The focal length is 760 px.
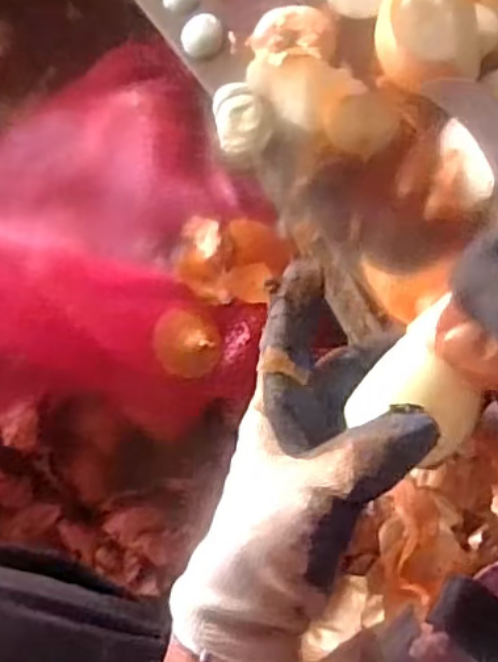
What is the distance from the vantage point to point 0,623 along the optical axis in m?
0.370

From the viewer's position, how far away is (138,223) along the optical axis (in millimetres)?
658

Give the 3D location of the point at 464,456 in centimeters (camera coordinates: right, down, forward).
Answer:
(17.6, 10.1, 59.0)

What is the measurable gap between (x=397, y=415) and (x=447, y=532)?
329 millimetres

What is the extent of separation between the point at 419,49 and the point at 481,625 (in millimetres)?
321

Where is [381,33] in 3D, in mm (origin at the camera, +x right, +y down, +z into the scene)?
(83, -182, 452)

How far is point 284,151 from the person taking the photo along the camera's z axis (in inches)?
19.61

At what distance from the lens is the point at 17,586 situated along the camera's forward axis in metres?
0.380

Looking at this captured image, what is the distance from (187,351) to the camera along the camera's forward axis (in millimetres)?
596

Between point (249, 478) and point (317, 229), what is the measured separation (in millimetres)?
220

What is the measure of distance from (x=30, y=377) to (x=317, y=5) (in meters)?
0.387

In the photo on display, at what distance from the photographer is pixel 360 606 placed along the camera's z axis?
0.583 m

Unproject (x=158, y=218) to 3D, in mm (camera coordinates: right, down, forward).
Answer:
(-71, -95, 659)

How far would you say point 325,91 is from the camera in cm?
48.0

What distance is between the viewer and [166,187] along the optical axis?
2.176 feet

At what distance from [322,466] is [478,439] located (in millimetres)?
327

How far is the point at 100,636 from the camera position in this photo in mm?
389
